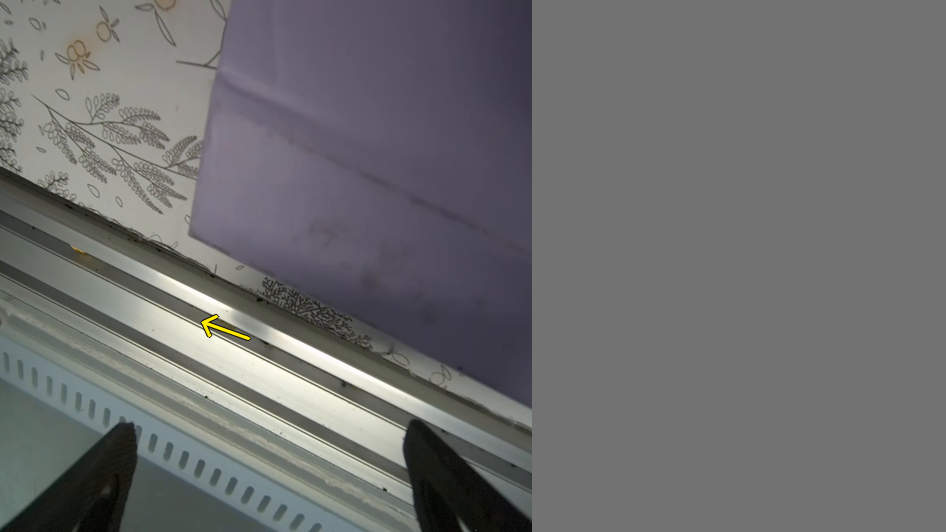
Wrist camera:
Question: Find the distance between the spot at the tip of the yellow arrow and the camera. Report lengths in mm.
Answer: 149

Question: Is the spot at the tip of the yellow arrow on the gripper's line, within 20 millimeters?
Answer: no

